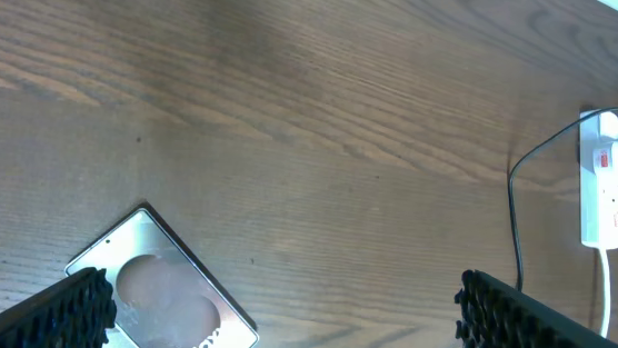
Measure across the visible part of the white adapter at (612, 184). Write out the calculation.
Real size ≈ 20.5 cm
Edge pixels: (611, 112), (614, 248)
Size in the image = sqrt((614 - 611)^2 + (248 - 112)^2) = 136 px
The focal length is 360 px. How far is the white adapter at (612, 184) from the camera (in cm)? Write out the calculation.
Distance from the camera = focal length * real size / size in the image = 360 * 20.5 / 136 = 54.3 cm
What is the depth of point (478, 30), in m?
0.505
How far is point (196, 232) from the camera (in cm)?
33.3
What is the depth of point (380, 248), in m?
0.407
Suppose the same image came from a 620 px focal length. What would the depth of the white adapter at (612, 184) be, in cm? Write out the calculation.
Distance from the camera = focal length * real size / size in the image = 620 * 20.5 / 136 = 93.5 cm
